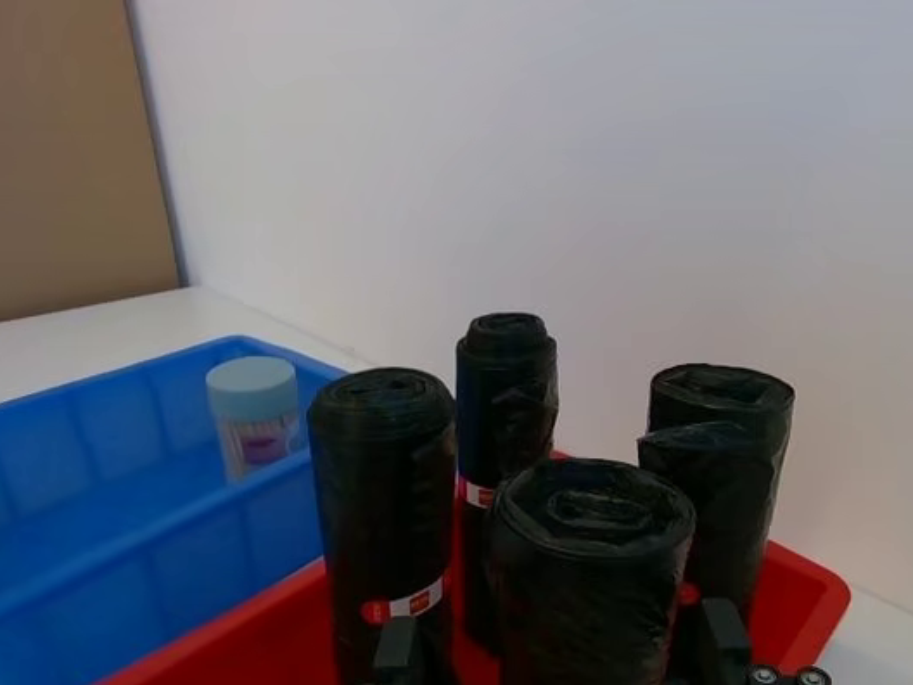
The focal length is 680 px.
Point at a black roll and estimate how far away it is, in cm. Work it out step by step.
Location: (588, 599)
Endpoints: (496, 619), (672, 631)
Size in the image = √((672 - 496)² + (631 - 619)²) = 176 px
Physical size ≈ 4.4 cm
Distance = focal length · physical size / size in the image = 680 · 4.4 / 176 = 17.0 cm
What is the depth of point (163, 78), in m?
0.665
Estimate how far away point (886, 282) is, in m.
0.322
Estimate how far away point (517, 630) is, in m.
0.169
